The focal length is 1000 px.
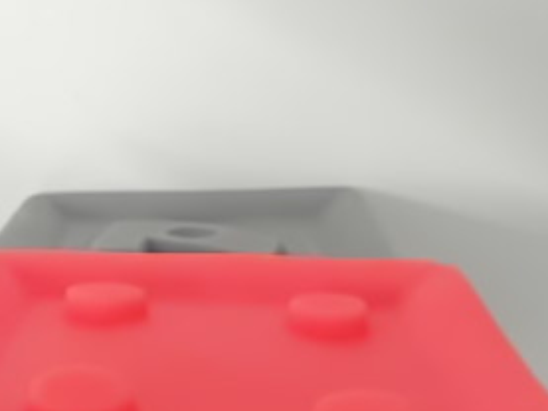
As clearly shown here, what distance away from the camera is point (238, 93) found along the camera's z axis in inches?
6.30

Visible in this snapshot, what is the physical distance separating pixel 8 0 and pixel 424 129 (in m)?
0.068

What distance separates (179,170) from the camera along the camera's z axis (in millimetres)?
162

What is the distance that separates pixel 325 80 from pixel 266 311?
0.073 meters

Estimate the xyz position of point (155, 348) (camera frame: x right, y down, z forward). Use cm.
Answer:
(-1.0, 1.2, 8.4)

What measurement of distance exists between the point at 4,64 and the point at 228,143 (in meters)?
0.037

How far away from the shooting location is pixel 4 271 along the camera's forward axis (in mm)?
96

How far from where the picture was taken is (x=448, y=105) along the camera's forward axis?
0.162m

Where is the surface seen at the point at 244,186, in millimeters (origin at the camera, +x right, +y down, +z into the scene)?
(-5, -3, 163)

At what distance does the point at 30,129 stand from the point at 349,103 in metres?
0.051

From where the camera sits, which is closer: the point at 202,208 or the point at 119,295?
the point at 119,295

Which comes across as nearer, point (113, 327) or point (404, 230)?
point (113, 327)

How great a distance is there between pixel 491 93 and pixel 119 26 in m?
0.059

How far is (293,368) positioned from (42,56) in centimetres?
9.2

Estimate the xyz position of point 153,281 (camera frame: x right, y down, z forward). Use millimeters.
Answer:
(-12, 7, 96)

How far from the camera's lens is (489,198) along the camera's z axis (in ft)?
0.544

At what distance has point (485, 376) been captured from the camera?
8.2cm

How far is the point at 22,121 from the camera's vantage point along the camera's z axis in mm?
159

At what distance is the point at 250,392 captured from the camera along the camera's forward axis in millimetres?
77

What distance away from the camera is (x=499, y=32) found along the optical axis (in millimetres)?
160
